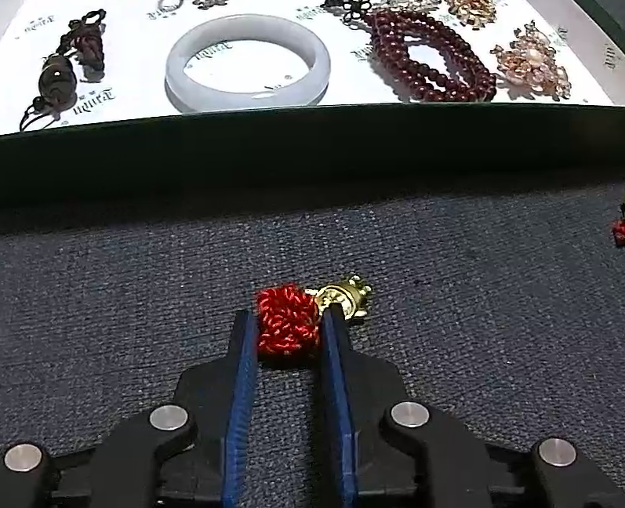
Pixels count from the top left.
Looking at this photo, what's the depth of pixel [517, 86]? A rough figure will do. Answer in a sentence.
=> Pixel [517, 86] appears at a camera distance of 20 cm.
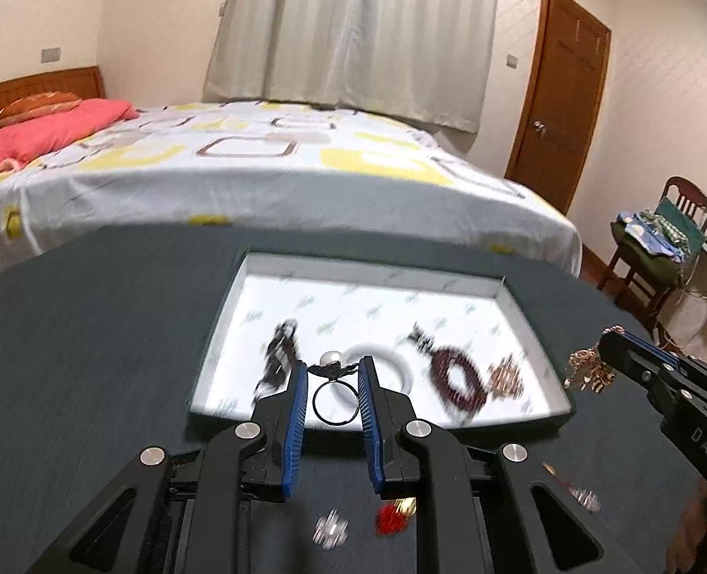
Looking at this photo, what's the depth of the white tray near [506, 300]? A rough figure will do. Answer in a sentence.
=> The white tray near [506, 300] appears at a camera distance of 37 cm.
